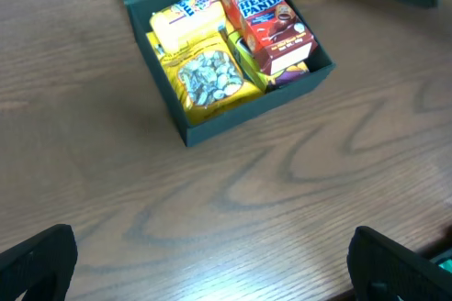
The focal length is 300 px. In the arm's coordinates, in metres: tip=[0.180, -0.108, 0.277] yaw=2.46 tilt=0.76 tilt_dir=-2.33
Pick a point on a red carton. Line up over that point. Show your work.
Red carton: at (277, 35)
Going straight down, the gripper lands at: (189, 232)
Gap right in the image: about 0.094 m
Gap up in the image: about 0.222 m
Image right, in the arm's axes = (cos(yaw), sin(yaw)) = (cos(2.46), sin(2.46)) = (-0.777, 0.630)
Image up, in the arm's axes = (-sin(yaw), cos(yaw)) = (-0.630, -0.777)
Move = gap right * image right + gap up * image up = 0.094 * (-0.777, 0.630) + 0.222 * (-0.630, -0.777) = (-0.213, -0.113) m
New position = tip + move = (0.180, -0.108) + (-0.213, -0.113) = (-0.033, -0.221) m
Distance to move = sqrt((-0.213)^2 + (-0.113)^2) = 0.241 m
Lined up already (within 0.02 m)? 0.241 >= 0.02, so no
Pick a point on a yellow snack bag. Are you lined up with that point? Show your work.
Yellow snack bag: at (212, 89)
Going straight down, the gripper lands at: (189, 232)
Gap right in the image: about 0.024 m
Gap up in the image: about 0.179 m
Image right, in the arm's axes = (cos(yaw), sin(yaw)) = (cos(2.46), sin(2.46)) = (-0.777, 0.630)
Image up, in the arm's axes = (-sin(yaw), cos(yaw)) = (-0.630, -0.777)
Move = gap right * image right + gap up * image up = 0.024 * (-0.777, 0.630) + 0.179 * (-0.630, -0.777) = (-0.131, -0.124) m
New position = tip + move = (0.180, -0.108) + (-0.131, -0.124) = (0.049, -0.232) m
Distance to move = sqrt((-0.131)^2 + (-0.124)^2) = 0.180 m
Lined up (within 0.02 m)? 0.180 >= 0.02, so no
